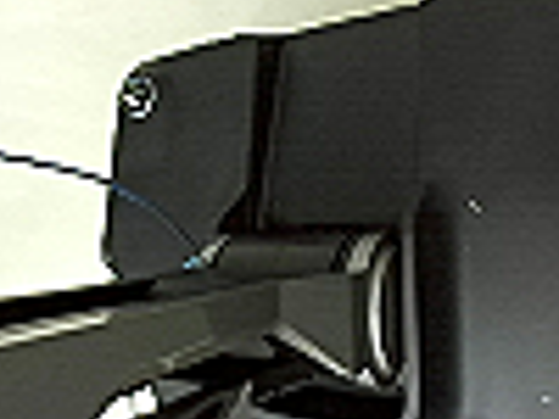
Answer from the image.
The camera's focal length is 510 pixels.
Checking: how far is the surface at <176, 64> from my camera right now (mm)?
It's about 643 mm away.

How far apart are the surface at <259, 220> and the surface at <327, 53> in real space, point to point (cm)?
Looks like 20.8 cm.

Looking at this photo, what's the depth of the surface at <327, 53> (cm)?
Around 57.5 cm.

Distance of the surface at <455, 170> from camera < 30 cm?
No

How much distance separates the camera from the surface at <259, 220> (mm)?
Estimated at 572 mm.

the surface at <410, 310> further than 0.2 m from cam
Yes

